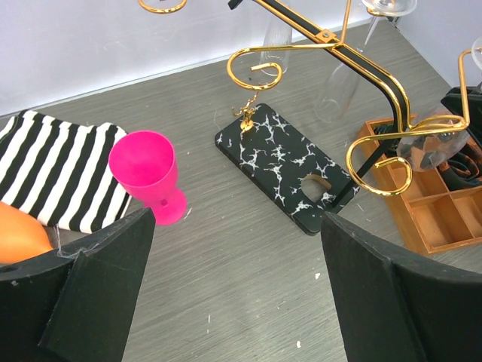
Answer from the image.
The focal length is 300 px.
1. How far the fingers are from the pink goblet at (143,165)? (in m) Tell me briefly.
From the fingertips, the distance to the pink goblet at (143,165) comes to 0.322 metres.
